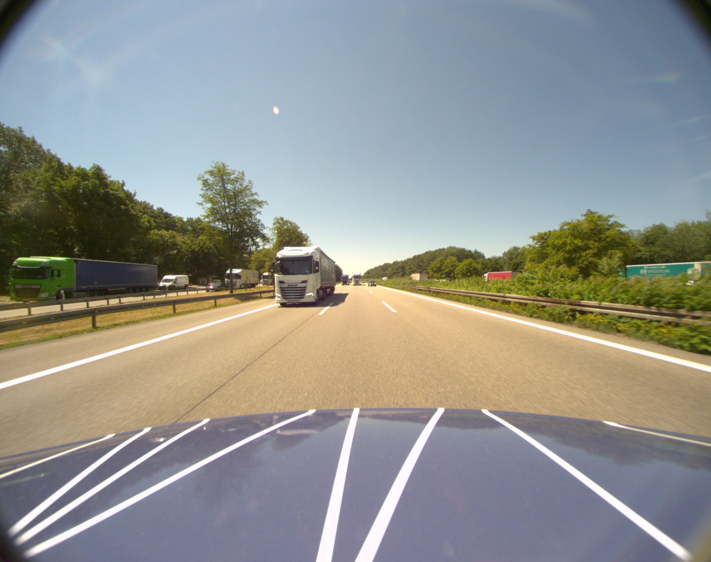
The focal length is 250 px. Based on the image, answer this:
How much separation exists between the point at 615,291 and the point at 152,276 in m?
45.7

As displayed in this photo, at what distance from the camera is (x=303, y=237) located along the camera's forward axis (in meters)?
45.0

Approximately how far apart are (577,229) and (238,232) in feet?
144

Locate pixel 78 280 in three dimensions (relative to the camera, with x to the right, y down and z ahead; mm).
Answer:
(-25954, -349, 23245)

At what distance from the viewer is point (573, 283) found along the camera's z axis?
30.9 feet

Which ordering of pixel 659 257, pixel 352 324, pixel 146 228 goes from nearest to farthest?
pixel 352 324, pixel 146 228, pixel 659 257

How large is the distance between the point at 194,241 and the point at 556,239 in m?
74.2

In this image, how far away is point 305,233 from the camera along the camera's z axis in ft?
151

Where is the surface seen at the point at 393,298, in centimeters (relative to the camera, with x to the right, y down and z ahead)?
(314, 125, 2162)

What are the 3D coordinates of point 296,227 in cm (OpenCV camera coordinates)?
(-1049, -969, 4302)

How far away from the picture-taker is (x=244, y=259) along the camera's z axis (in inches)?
1092

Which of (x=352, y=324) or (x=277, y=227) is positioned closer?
(x=352, y=324)

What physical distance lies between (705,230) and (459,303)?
8748cm

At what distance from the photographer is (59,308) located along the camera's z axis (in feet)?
59.9

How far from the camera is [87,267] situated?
2424 centimetres

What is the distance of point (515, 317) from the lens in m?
9.98

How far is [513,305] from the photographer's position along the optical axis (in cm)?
1174

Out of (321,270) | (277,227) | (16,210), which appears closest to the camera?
(321,270)

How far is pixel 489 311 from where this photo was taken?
38.2 ft

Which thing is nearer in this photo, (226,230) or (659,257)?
(226,230)

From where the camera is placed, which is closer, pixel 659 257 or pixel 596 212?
pixel 596 212

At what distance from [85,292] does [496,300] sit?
35175mm

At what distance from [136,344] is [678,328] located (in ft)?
43.7
